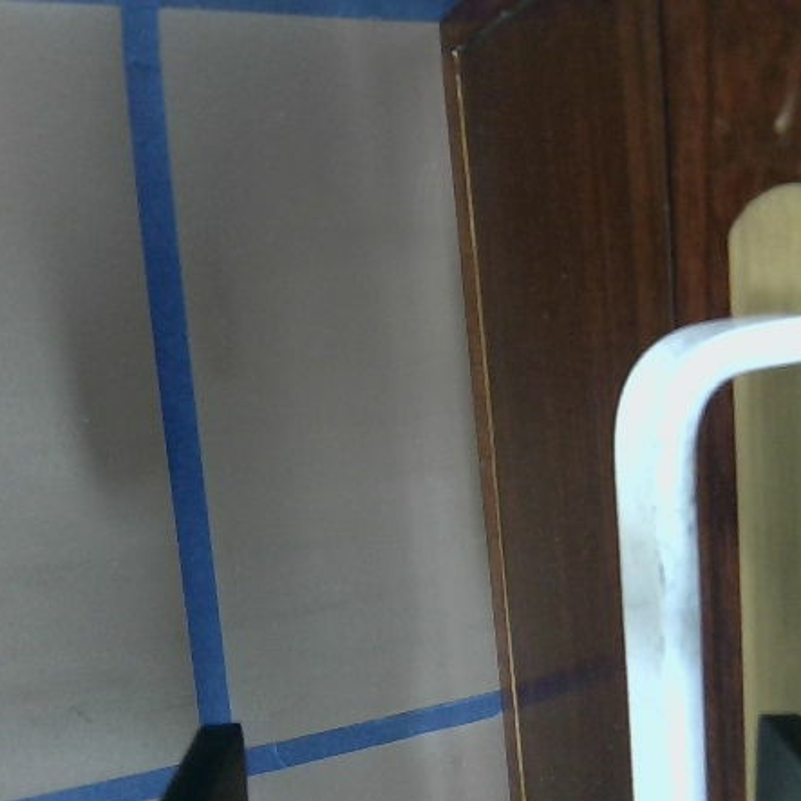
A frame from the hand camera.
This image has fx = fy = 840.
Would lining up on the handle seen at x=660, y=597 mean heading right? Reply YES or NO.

YES

